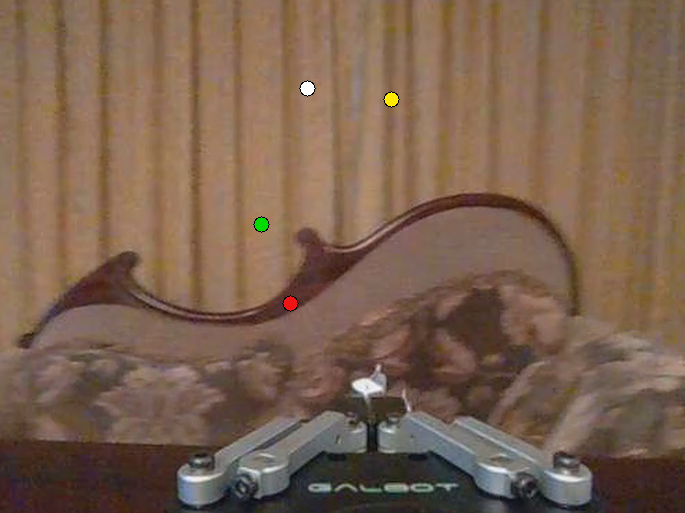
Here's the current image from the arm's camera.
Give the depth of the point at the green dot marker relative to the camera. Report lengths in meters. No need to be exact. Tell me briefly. Somewhere near 2.2m.
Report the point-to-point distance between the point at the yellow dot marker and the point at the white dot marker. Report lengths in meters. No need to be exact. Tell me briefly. Best guess: 0.3m.
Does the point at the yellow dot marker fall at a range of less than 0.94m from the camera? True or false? false
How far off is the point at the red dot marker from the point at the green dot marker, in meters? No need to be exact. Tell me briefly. roughly 0.6m
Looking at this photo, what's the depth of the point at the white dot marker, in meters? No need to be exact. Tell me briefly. Around 2.1m.
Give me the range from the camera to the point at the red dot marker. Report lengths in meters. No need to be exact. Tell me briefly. Somewhere near 1.6m.
